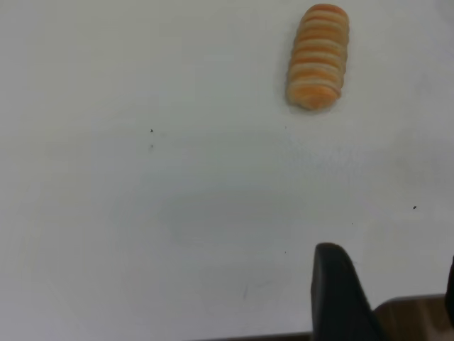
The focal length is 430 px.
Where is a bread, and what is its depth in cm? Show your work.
Position in the image: (319, 55)
Opposite edges: (292, 52), (345, 61)
Size in the image = sqrt((345 - 292)^2 + (61 - 52)^2) = 54 px
Actual size: about 6.3 cm
Distance from the camera = focal length * actual size / size in the image = 430 * 6.3 / 54 = 50.2 cm
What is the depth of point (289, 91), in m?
0.503
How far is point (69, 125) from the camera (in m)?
0.511
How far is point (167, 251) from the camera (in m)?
0.439
